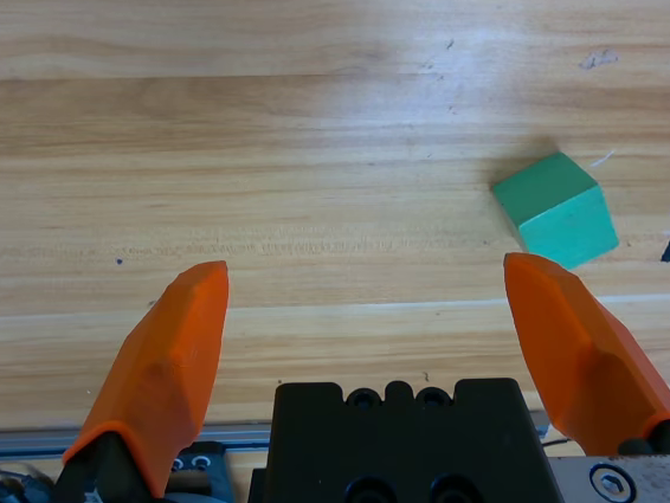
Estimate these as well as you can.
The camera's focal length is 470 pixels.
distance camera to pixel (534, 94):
0.222 m
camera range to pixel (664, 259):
0.282 m
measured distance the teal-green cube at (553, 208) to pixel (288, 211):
0.132 m
